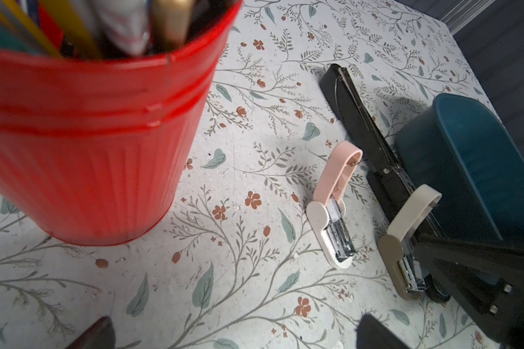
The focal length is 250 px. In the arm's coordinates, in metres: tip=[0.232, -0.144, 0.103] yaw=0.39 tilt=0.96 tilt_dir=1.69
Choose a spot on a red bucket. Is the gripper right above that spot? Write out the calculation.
Red bucket: at (75, 135)
Where the gripper would land: (184, 323)
Offset right in the picture ≈ -0.056 m
Offset up in the picture ≈ 0.042 m
Picture right, in the arm's axes = (cos(yaw), sin(yaw)) = (cos(0.39), sin(0.39)) = (0.925, 0.380)
Picture up, in the arm's axes = (-sin(yaw), cos(yaw)) = (-0.380, 0.925)
Move = offset right × picture right + offset up × picture up = -0.056 × (0.925, 0.380) + 0.042 × (-0.380, 0.925) = (-0.068, 0.018) m
Target = tip + move = (0.232, -0.144) + (-0.068, 0.018) = (0.164, -0.126) m
Distance to move = √((-0.068)² + 0.018²) = 0.070 m
Lined up (within 0.02 m)? 0.070 ≥ 0.02, so no
